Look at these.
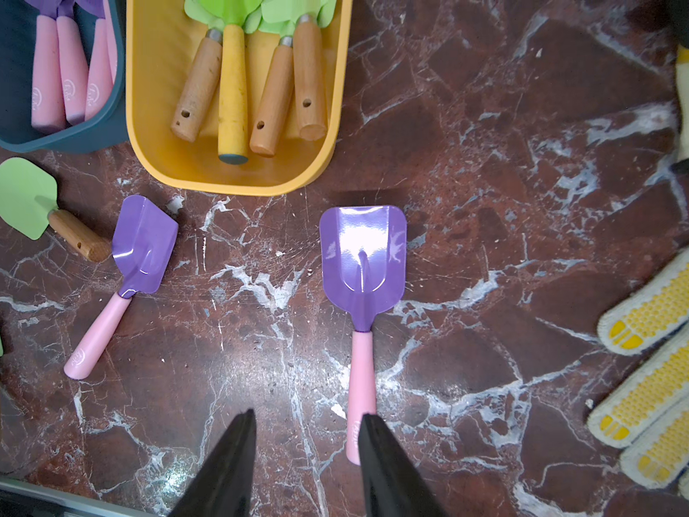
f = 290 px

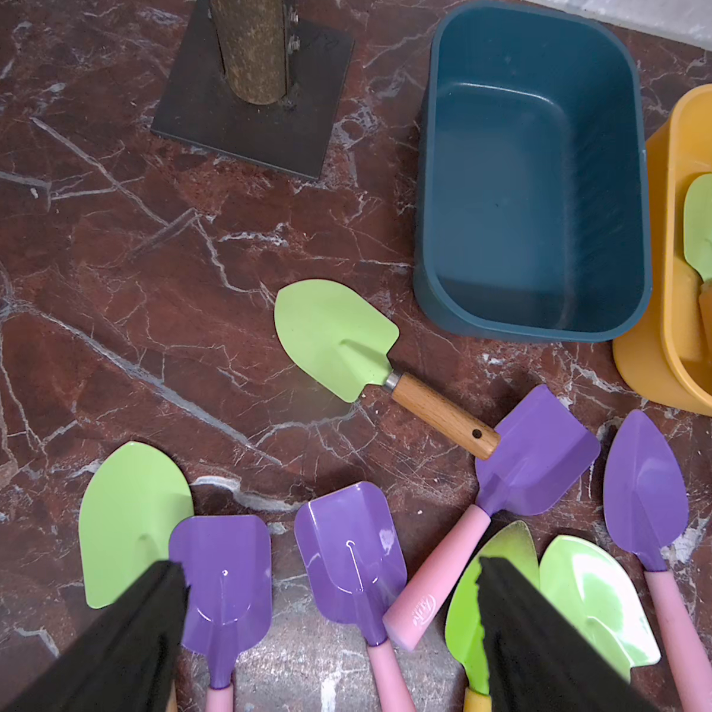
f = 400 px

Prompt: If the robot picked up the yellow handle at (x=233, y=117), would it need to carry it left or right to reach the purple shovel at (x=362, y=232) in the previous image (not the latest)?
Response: Right

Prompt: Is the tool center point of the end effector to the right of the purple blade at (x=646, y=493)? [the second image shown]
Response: No

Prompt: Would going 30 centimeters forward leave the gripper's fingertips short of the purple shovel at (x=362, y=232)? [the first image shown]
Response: No

